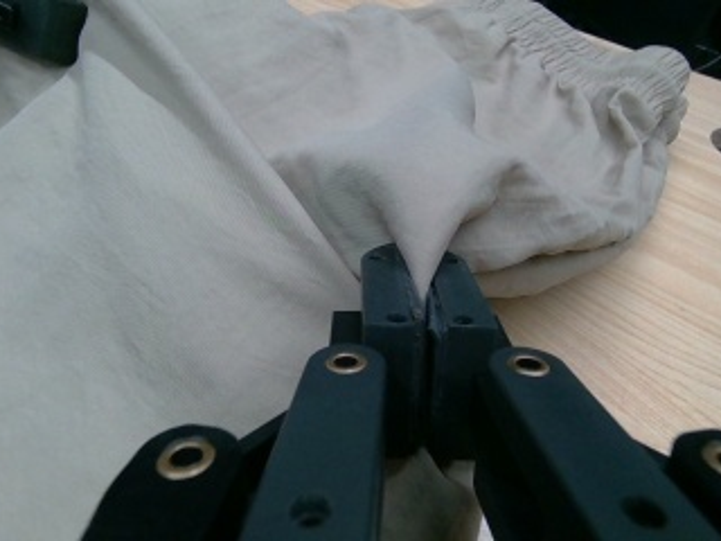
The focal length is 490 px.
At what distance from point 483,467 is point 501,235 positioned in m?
0.081

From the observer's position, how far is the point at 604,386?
0.662ft

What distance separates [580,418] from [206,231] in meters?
0.101

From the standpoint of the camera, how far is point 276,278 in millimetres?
123

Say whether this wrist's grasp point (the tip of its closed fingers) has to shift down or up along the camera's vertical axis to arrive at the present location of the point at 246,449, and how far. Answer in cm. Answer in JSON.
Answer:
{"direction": "down", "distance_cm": 1.7}

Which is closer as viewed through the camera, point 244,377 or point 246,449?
point 246,449

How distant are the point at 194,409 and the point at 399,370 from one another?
0.054 meters

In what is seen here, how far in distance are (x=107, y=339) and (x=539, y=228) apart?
12.5 cm

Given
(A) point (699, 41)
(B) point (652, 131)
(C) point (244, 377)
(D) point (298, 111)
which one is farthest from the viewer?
(A) point (699, 41)

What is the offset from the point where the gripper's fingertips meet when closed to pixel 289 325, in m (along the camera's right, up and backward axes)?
(-0.028, -0.007, -0.005)

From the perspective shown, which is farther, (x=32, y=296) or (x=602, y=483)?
(x=32, y=296)

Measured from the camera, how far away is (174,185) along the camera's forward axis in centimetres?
14.0

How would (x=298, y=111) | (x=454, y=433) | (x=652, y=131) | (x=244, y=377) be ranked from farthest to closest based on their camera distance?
(x=652, y=131) > (x=298, y=111) > (x=244, y=377) > (x=454, y=433)

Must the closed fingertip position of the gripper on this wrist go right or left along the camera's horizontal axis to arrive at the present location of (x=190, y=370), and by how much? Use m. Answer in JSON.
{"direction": "left", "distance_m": 0.049}

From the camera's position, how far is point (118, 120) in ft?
0.501

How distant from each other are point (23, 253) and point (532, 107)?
0.822ft

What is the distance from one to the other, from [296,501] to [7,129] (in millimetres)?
191

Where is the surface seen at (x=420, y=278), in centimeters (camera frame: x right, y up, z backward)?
(1.2, -0.2, -9.6)

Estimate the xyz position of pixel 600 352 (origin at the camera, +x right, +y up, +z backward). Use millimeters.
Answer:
(105, -36, -213)

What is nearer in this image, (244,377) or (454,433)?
(454,433)

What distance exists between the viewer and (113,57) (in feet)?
0.552

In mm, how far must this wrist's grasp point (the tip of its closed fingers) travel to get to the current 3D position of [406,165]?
33

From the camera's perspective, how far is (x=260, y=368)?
0.112 m

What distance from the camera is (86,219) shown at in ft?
0.459

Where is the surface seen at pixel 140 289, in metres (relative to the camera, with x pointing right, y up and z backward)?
(-0.055, -0.005, -0.123)

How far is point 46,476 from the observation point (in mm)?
100

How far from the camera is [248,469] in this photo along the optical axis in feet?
0.201
